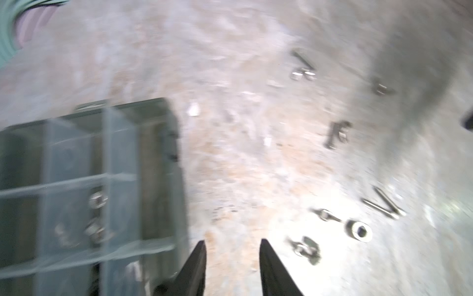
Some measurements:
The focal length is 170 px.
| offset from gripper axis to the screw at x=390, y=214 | 18.7 cm to the right and 6.6 cm down |
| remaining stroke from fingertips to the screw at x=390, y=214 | 8.2 cm |
